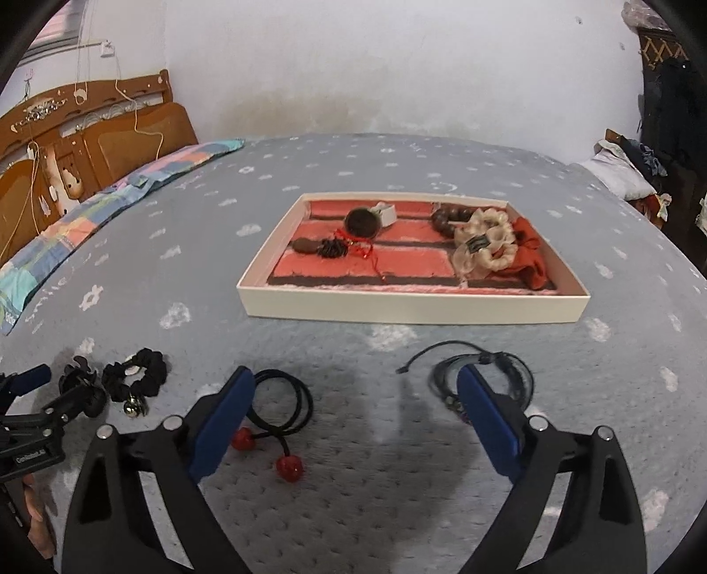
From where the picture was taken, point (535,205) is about 46 centimetres away.
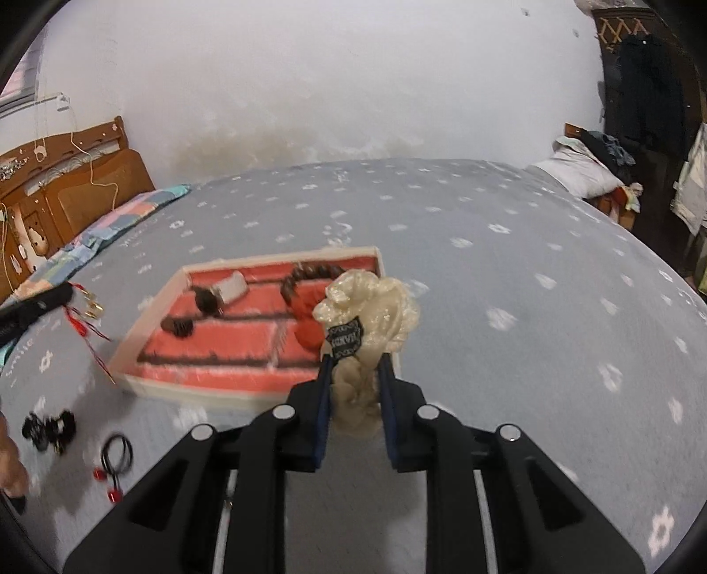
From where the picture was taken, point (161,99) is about 97 centimetres away.
